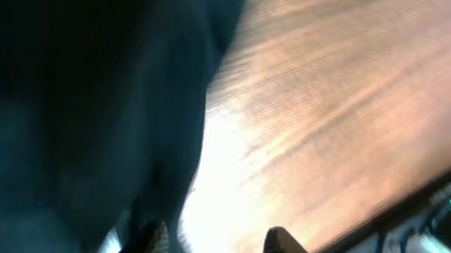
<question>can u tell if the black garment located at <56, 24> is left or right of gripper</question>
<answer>Aligning the TCP with the black garment located at <56, 24> requires a shift to the left.</answer>
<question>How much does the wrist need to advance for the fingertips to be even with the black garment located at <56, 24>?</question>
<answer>The forward offset of the black garment located at <56, 24> from the gripper's fingertips along the gripper's axis is 90 mm.</answer>
